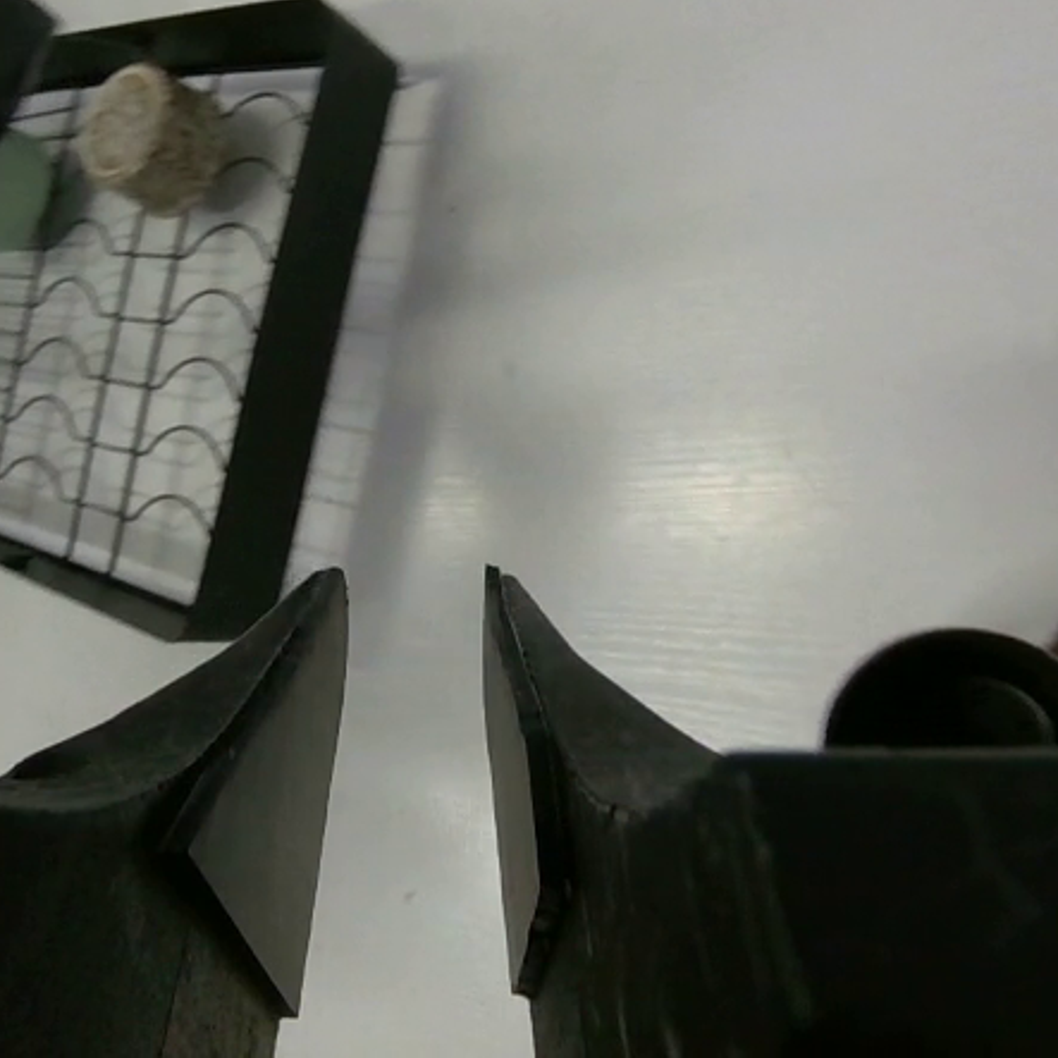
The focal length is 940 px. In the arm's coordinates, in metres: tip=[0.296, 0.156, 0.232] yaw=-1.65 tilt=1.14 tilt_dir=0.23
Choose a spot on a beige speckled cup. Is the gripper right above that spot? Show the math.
Beige speckled cup: at (151, 144)
Where the gripper would land: (786, 622)
Error right in the picture ≈ -0.268 m
Error up in the picture ≈ 0.234 m
Picture right, in the arm's axes = (cos(yaw), sin(yaw)) = (cos(-1.65), sin(-1.65)) = (-0.079, -0.997)
Picture up, in the arm's axes = (-sin(yaw), cos(yaw)) = (0.997, -0.079)
Move = error right × picture right + error up × picture up = -0.268 × (-0.079, -0.997) + 0.234 × (0.997, -0.079) = (0.254, 0.249) m
New position = tip + move = (0.296, 0.156) + (0.254, 0.249) = (0.550, 0.405) m
Distance to move = √(0.254² + 0.249²) = 0.356 m
Lined up (within 0.02 m)? 0.356 ≥ 0.02, so no
